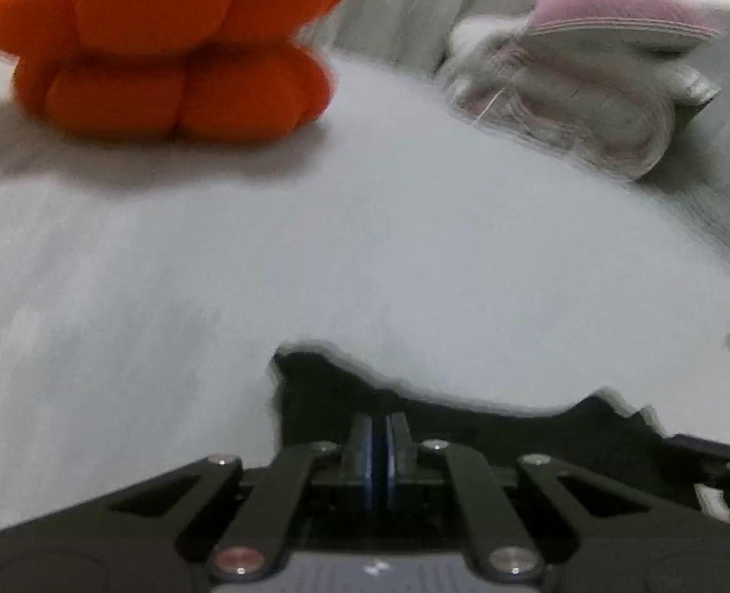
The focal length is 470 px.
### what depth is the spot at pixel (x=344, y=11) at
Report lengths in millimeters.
Approximately 1995 millimeters.

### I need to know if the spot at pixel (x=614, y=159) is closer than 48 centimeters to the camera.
No

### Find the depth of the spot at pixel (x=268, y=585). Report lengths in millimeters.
It's about 52 millimeters away.

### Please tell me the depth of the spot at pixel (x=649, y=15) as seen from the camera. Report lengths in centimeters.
67.2 centimeters or so.

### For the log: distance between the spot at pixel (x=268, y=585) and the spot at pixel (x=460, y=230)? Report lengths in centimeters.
Around 38.3 centimeters, point to point.

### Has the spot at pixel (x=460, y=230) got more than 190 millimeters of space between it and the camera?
Yes

